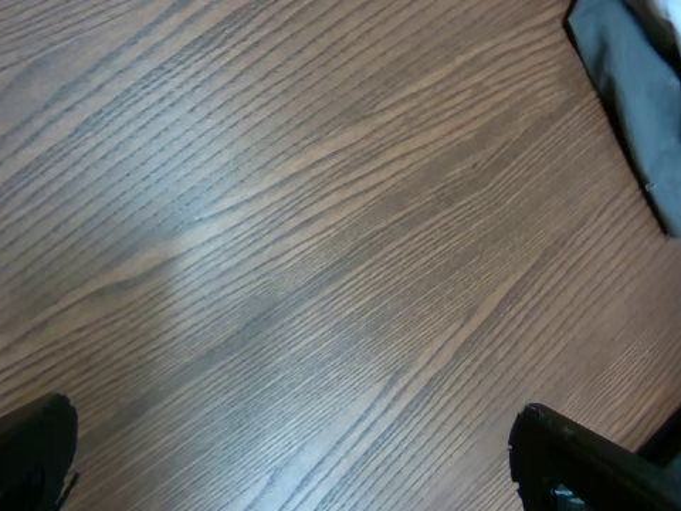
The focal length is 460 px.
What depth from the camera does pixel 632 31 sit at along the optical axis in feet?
1.241

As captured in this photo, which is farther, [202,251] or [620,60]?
[620,60]

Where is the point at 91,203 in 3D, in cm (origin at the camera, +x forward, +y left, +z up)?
(25.1, 14.3, 3.0)

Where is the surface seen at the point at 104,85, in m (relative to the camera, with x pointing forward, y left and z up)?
(0.252, 0.136, 0.098)

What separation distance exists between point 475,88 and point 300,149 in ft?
0.485

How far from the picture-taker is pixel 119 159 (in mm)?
256

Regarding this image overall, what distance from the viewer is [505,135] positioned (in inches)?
14.33

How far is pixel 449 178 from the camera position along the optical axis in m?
0.345

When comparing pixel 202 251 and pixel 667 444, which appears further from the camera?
pixel 667 444

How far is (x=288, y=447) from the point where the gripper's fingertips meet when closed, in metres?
0.226

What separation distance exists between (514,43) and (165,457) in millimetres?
385

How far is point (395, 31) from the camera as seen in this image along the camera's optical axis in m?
0.326

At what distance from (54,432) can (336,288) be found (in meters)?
0.234

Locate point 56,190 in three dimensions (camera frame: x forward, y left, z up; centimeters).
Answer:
(24.3, 16.0, 3.6)

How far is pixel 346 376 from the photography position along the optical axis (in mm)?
315

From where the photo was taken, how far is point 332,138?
0.308 meters

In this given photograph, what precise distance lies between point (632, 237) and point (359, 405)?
0.924 feet

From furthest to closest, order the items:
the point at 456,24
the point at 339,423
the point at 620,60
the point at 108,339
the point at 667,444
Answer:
1. the point at 667,444
2. the point at 620,60
3. the point at 456,24
4. the point at 339,423
5. the point at 108,339

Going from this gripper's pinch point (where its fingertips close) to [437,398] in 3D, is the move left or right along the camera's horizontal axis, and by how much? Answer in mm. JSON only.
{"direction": "right", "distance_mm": 80}

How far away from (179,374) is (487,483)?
249 millimetres

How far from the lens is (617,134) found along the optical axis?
409 millimetres

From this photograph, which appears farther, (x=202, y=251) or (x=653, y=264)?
(x=653, y=264)

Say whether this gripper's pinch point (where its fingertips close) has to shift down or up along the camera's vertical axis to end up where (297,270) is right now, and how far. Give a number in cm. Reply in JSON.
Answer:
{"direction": "up", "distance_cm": 2.4}

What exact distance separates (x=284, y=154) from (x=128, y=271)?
12.1cm

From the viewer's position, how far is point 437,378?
0.343m

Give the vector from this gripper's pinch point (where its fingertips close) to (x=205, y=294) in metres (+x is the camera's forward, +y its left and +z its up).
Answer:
(0.182, 0.073, 0.010)

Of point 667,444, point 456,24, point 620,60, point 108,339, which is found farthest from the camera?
point 667,444
